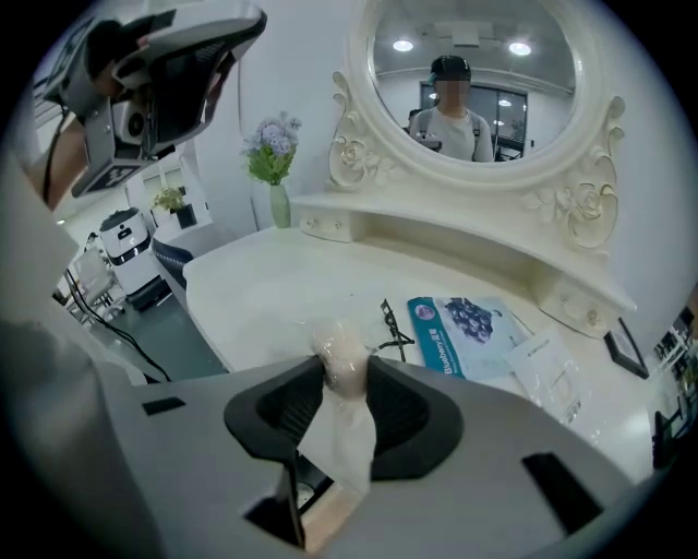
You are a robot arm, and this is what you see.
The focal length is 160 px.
Depth reading at the black hair clip at x=393, y=329, in centimeters? A rough figure will do. -> 17
What is the direct line distance between the spot at x=380, y=199 and the black hair clip at x=393, y=329, in centimeters? A rough figure will do. -> 28
Depth reading at the spot at x=315, y=252, in centimeters? A rough figure will do. -> 33
I need the actual distance from the spot at x=374, y=285 to the spot at x=287, y=222, not the on-screen one. I need it in centimeters. A rough figure will do. -> 37
What's the z-distance of the spot at x=400, y=373 from the camera, in centimeters? A rough figure will do. -> 8
